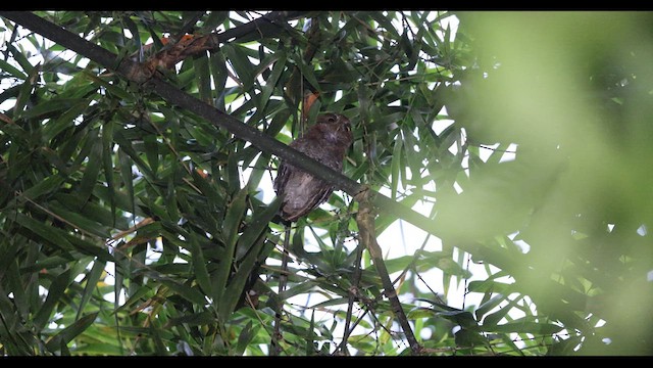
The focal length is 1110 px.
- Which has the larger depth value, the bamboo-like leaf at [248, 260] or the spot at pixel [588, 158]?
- The bamboo-like leaf at [248, 260].
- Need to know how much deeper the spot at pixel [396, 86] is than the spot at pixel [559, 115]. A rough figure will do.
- 124 cm.
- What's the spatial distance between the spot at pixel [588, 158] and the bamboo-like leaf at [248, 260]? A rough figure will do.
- 95 cm.
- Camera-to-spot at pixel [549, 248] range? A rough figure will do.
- 104 cm.
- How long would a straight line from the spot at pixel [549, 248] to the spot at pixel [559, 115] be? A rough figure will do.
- 14 cm.
